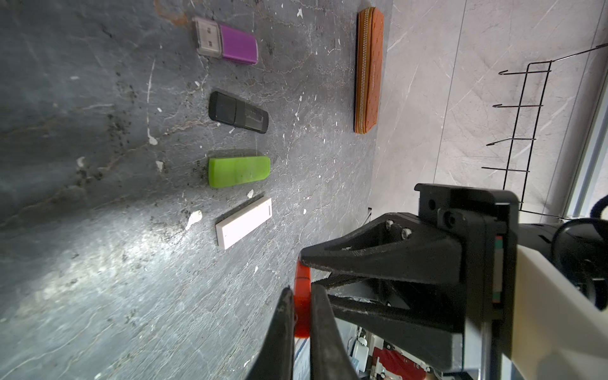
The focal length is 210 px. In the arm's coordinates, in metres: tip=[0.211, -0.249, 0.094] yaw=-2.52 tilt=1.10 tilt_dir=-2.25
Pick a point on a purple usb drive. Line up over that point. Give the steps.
Purple usb drive: at (224, 42)
Spot straight below the gripper: (185, 253)
Gap right in the image: about 0.032 m
Gap up in the image: about 0.119 m
Image right, in the arm's axes = (cos(yaw), sin(yaw)) = (cos(-2.52), sin(-2.52)) = (-0.813, -0.582)
Image up, in the arm's axes = (-sin(yaw), cos(yaw)) = (0.582, -0.813)
Move = gap right * image right + gap up * image up = 0.032 * (-0.813, -0.582) + 0.119 * (0.582, -0.813) = (0.043, -0.115) m
Target = tip + move = (0.211, -0.249) + (0.043, -0.115) = (0.254, -0.364) m
Distance to move = sqrt(0.043^2 + (-0.115)^2) = 0.123 m
Lined up already (within 0.02 m)? 0.123 >= 0.02, so no
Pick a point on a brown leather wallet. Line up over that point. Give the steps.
Brown leather wallet: at (370, 38)
Spot straight below the gripper: (185, 253)
Gap right in the image: about 0.324 m
Gap up in the image: about 0.206 m
Image right, in the arm's axes = (cos(yaw), sin(yaw)) = (cos(-2.52), sin(-2.52)) = (-0.813, -0.582)
Image up, in the arm's axes = (-sin(yaw), cos(yaw)) = (0.582, -0.813)
Move = gap right * image right + gap up * image up = 0.324 * (-0.813, -0.582) + 0.206 * (0.582, -0.813) = (-0.144, -0.356) m
Target = tip + move = (0.211, -0.249) + (-0.144, -0.356) = (0.067, -0.605) m
Distance to move = sqrt((-0.144)^2 + (-0.356)^2) = 0.384 m
Lined up already (within 0.02 m)? 0.384 >= 0.02, so no
